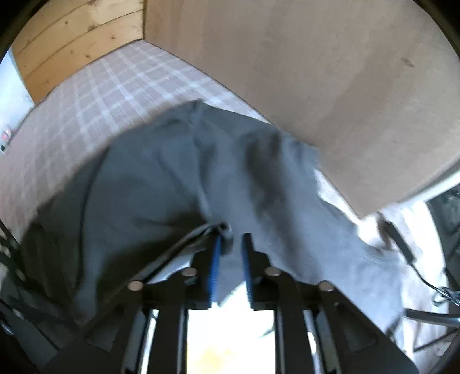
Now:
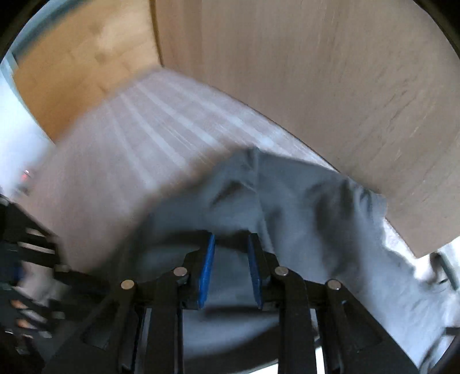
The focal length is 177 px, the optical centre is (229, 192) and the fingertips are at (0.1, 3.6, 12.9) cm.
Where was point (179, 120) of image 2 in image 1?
[146, 81]
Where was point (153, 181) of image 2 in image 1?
[116, 125]
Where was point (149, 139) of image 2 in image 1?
[118, 95]
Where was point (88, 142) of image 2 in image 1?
[68, 99]
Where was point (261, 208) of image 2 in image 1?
[197, 146]
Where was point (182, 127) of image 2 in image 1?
[147, 86]
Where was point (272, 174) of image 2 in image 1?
[213, 121]
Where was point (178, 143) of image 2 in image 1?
[142, 98]
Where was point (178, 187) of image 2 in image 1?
[135, 129]
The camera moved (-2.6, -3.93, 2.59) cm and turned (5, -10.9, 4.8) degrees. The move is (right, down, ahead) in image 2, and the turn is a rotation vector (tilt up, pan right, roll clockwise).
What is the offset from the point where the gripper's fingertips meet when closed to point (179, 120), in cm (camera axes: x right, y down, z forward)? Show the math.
Match in image 1: (146, 81)
Lens distortion: too large to triangulate
Depth by eye ~ 19.1 cm
Right of the camera ~ -5.9 cm
Down from the camera ~ -8.4 cm
From the fingertips = (right, down, depth) - fingertips = (-5.9, -8.4, 19.1) - (0.1, 3.6, 12.9) = (-6.0, -12.0, 6.2) cm
Would closing now pinch that exact spot? no
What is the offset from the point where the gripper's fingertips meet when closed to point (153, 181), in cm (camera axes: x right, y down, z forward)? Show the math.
Match in image 1: (116, 125)
Lens distortion: too large to triangulate
Depth by eye ~ 15.6 cm
Right of the camera ~ -7.2 cm
Down from the camera ~ -1.0 cm
From the fingertips = (right, down, depth) - fingertips = (-7.2, -1.0, 15.6) - (0.1, 3.6, 12.9) = (-7.3, -4.6, 2.7) cm
Would closing now pinch that exact spot? no
